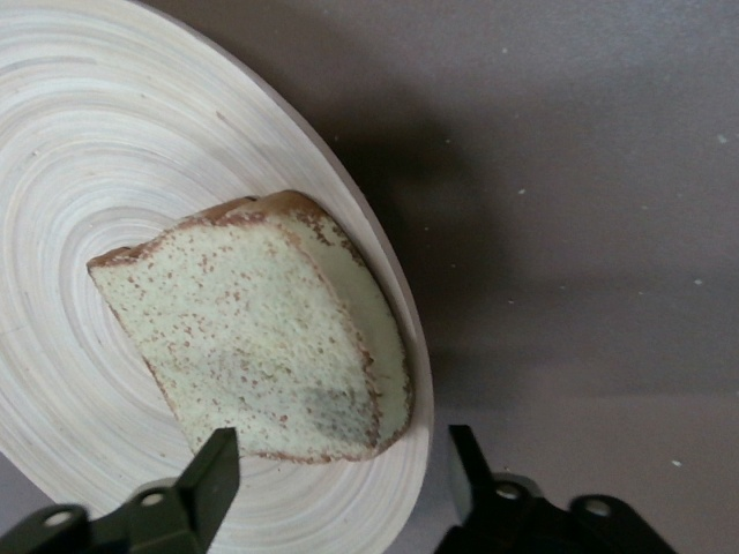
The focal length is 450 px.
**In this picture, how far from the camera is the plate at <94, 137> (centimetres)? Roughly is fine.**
Roughly 19 centimeters.

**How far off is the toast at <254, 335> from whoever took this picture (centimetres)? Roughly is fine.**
It's about 17 centimeters away.

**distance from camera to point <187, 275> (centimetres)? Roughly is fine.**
Estimated at 18 centimeters.

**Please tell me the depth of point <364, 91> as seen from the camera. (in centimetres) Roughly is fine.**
Point <364, 91> sits about 17 centimeters away.

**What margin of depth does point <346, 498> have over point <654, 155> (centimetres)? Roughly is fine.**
6 centimeters behind.

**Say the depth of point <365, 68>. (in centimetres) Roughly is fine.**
Roughly 16 centimeters from the viewpoint.

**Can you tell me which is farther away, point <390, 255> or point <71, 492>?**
It would be point <71, 492>.

